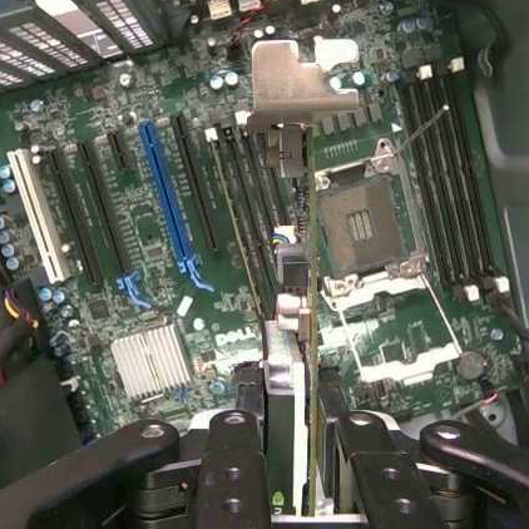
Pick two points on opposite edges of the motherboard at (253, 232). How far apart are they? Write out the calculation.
Physical size ≈ 30.5 cm
Edge pixels: (42, 306), (482, 153)
Apparent size = √((482 − 42)² + (306 − 153)²) = 466 px
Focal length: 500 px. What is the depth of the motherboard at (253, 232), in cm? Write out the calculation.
Distance from the camera = focal length × physical size ÷ apparent size = 500 × 30.5 ÷ 466 = 32.7 cm
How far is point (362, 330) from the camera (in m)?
0.335
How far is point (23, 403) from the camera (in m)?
0.267
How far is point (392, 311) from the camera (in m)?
0.334
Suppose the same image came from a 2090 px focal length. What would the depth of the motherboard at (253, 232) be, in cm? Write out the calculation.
Distance from the camera = focal length × physical size ÷ apparent size = 2090 × 30.5 ÷ 466 = 136.8 cm
